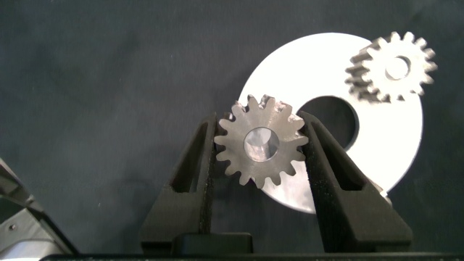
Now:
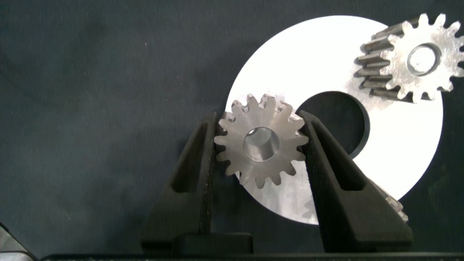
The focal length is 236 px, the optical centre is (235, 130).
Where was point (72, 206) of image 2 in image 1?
[102, 194]
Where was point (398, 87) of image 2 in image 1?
[377, 89]
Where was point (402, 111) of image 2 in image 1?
[386, 112]
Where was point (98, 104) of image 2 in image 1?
[129, 106]
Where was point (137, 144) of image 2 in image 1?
[160, 140]
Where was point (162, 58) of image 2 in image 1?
[185, 67]
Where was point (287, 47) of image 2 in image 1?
[288, 58]
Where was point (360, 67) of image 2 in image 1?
[350, 75]
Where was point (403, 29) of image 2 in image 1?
[379, 43]
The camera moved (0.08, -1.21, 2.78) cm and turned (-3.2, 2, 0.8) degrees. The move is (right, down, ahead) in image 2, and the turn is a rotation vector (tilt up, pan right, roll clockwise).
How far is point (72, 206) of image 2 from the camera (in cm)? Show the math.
Match in image 1: (102, 194)
Lens distortion: small
Corrected for the turn = (102, 194) rotated by (3.2, -2, -0.8) degrees = (94, 183)
Shift in y = 183 - 206 = -23 px
Pixels from centre = 183 - 130 = 53 px
Depth = (focal length * move down - pixels from centre * move ahead) / shift = (236 * (-1.21) - 53 * 2.78) / (-23) = (-285.56 - 147.34) / (-23) = -432.9 / (-23) = 18.8 cm
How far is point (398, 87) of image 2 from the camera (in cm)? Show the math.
Match in image 1: (377, 89)
Lens distortion: small
Corrected for the turn = (377, 89) rotated by (3.2, -2, -0.8) degrees = (367, 74)
Shift in x = 367 - 398 = -31 px
Pixels from centre = 367 - 235 = 132 px
Depth = (focal length * move right - pixels from centre * move ahead) / shift = (236 * 0.08 - 132 * 2.78) / (-31) = (18.88 - 366.96) / (-31) = -348.08 / (-31) = 11.2 cm
